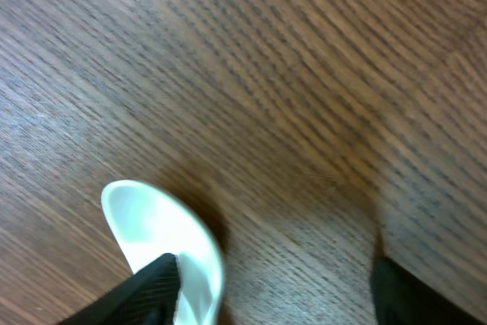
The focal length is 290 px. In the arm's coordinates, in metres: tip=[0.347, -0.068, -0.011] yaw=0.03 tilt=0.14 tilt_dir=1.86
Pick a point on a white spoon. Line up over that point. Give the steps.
White spoon: pixel (156, 227)
Going straight down, the gripper lands at: (275, 259)
Gap right in the picture ≈ -0.039 m
Gap up in the picture ≈ 0.013 m
Picture right, in the arm's axes = (cos(yaw), sin(yaw)) = (cos(0.03), sin(0.03)) = (1.000, 0.030)
Picture up, in the arm's axes = (-sin(yaw), cos(yaw)) = (-0.030, 1.000)
Move = gap right · picture right + gap up · picture up = -0.039 · (1.000, 0.030) + 0.013 · (-0.030, 1.000) = (-0.039, 0.012) m
New position = tip + move = (0.347, -0.068) + (-0.039, 0.012) = (0.308, -0.056) m
Length of the move = √((-0.039)² + 0.012²) = 0.041 m
Lined up before the move (within 0.02 m)? 0.041 ≥ 0.02, so no
